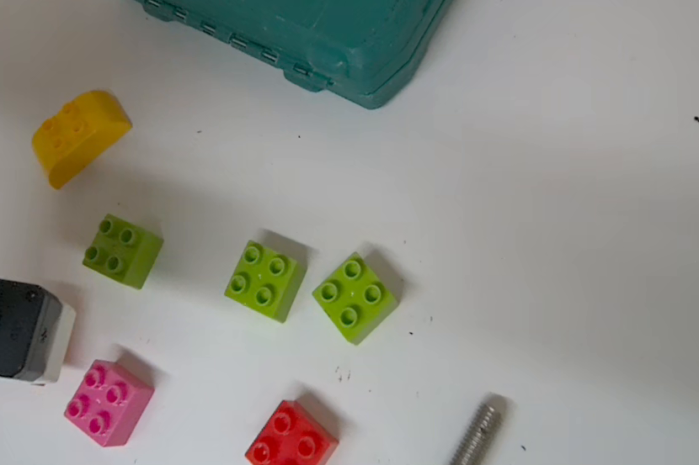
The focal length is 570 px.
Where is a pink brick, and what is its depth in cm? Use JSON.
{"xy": [110, 398], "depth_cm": 30.2}
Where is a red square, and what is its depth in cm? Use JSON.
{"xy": [290, 451], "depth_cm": 27.6}
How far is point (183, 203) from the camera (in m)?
0.352
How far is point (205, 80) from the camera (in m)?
0.378
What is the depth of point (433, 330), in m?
0.297
